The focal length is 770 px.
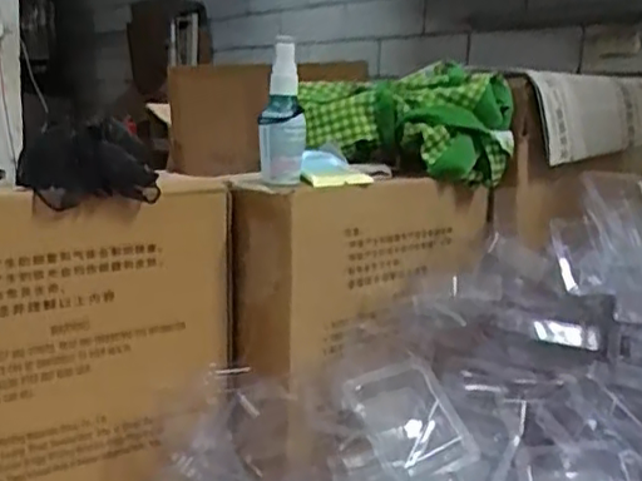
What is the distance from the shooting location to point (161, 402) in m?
0.632

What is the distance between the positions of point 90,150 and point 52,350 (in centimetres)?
15.3

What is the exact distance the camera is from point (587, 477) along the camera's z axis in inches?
21.63

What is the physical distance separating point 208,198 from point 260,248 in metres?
0.059

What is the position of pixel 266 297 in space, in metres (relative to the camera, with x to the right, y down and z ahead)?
(-0.045, 0.047, 0.638)

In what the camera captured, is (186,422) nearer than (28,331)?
No

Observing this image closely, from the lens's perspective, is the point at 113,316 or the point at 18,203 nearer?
the point at 18,203

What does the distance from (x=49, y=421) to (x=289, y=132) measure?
298mm

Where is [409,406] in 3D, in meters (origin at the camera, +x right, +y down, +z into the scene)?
(0.070, 0.133, 0.622)

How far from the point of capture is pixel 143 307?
2.010 ft

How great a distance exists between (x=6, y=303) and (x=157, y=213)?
0.128 m

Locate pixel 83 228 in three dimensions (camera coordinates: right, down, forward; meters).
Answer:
(-0.177, -0.009, 0.568)

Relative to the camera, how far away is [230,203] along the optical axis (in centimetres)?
63.8

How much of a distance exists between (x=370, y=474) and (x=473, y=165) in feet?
1.001

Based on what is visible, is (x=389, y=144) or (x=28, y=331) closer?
(x=28, y=331)

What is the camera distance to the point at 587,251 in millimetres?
716

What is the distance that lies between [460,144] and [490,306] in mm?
153

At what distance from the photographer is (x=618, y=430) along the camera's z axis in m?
0.609

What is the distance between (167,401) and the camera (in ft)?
2.081

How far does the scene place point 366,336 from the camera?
2.283 ft

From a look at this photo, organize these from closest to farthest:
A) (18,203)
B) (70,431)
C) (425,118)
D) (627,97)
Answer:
(18,203), (70,431), (425,118), (627,97)

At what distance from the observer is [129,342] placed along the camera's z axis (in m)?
0.615

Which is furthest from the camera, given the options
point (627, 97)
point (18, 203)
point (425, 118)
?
point (627, 97)
